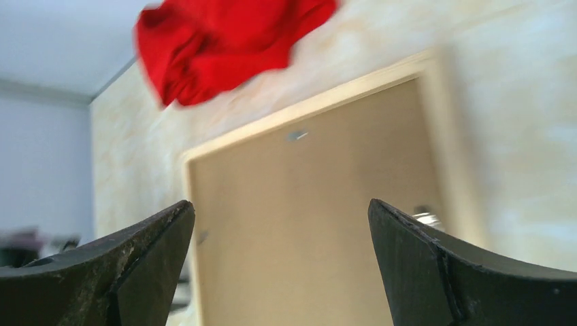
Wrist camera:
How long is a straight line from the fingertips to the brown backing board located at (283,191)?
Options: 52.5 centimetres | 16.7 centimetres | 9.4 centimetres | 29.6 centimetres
16.7 centimetres

